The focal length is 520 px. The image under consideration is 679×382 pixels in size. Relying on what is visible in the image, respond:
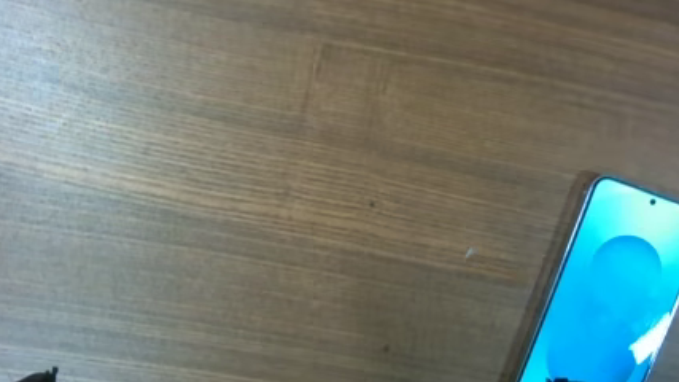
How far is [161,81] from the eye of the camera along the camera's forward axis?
0.877 feet

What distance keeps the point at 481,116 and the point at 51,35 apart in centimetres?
22.8

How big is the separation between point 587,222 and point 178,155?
22.3 centimetres

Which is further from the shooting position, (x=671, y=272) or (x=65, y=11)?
(x=671, y=272)

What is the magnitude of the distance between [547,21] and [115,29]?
22.8 cm

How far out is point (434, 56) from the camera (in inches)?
11.07

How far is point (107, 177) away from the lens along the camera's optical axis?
265 millimetres

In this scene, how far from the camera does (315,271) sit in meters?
0.277

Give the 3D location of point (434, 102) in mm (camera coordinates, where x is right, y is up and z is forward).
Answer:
(50, 47, 282)

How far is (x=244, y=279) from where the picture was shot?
0.274m

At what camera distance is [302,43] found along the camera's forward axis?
0.900 ft

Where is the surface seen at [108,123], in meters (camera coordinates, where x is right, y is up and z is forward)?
(-0.120, 0.035, 0.265)

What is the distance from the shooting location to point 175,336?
0.271 meters

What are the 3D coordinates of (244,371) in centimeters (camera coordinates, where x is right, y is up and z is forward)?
(-5.3, -9.9, 27.5)

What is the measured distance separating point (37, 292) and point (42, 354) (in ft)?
0.112

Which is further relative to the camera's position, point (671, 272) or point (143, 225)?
point (671, 272)

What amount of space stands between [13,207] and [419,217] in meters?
0.215

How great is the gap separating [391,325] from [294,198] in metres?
0.088

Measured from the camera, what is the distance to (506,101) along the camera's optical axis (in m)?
0.286

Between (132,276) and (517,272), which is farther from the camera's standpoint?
(517,272)

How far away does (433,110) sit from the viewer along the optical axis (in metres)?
0.282
